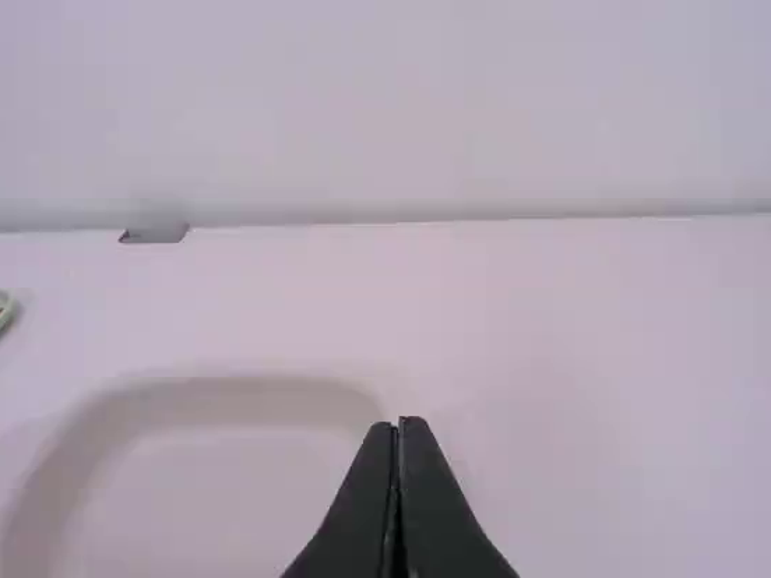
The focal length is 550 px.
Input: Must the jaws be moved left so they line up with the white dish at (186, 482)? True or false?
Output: True
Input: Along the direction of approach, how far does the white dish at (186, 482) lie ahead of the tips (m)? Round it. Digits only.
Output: 0.15
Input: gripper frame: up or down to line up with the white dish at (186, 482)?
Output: down
